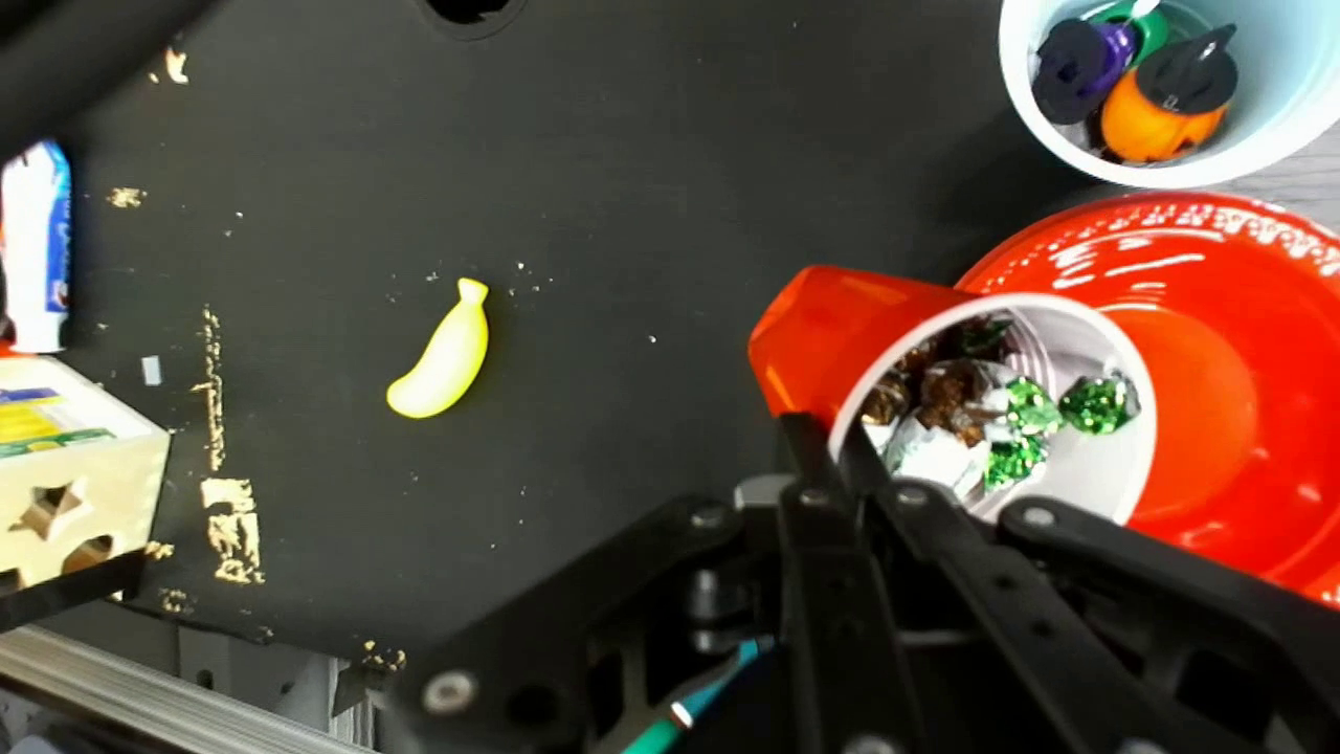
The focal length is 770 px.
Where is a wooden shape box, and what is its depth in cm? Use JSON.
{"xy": [85, 471], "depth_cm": 51.6}
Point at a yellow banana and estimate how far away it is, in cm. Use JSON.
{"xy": [446, 361], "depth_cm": 43.7}
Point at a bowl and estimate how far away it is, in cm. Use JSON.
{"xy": [1292, 387], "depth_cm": 30.7}
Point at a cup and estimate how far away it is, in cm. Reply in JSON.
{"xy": [828, 324], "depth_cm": 19.3}
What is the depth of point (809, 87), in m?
0.369
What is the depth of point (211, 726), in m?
0.544
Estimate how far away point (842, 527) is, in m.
0.118
